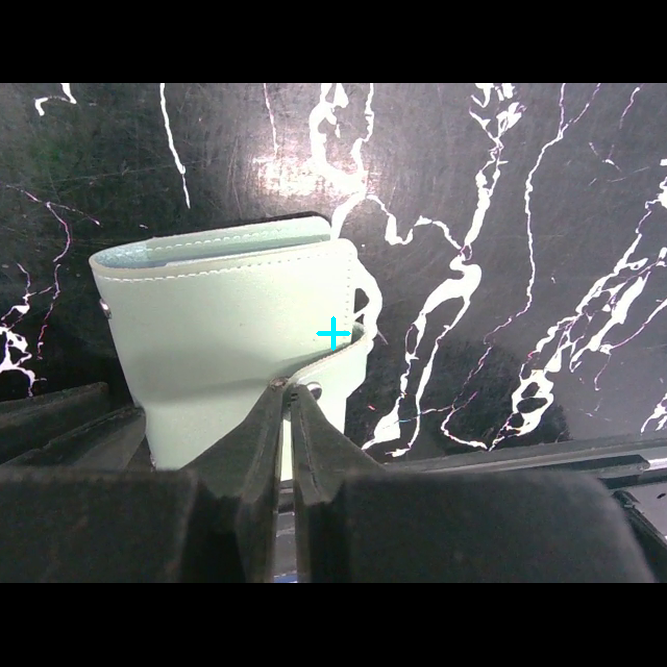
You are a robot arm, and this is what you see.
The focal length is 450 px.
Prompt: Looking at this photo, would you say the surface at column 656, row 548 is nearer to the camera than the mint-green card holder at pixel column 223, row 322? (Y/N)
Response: N.

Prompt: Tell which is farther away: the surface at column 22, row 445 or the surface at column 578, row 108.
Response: The surface at column 578, row 108.

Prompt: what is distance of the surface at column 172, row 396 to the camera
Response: Around 6.1 inches.

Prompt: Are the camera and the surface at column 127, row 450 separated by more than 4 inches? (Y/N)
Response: Y.

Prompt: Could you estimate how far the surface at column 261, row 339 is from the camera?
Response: Around 5.9 inches.

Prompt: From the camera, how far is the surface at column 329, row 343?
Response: Around 6.4 inches.

